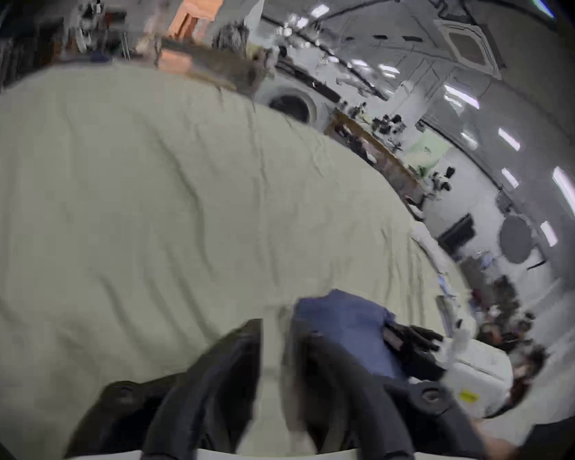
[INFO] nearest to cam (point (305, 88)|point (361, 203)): point (361, 203)
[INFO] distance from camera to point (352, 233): 0.396 m
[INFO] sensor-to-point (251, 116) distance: 0.501 m
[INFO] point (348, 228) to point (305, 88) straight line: 1.278 m
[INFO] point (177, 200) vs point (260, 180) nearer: point (177, 200)
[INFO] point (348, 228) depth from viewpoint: 0.396 m
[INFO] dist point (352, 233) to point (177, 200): 0.331 m
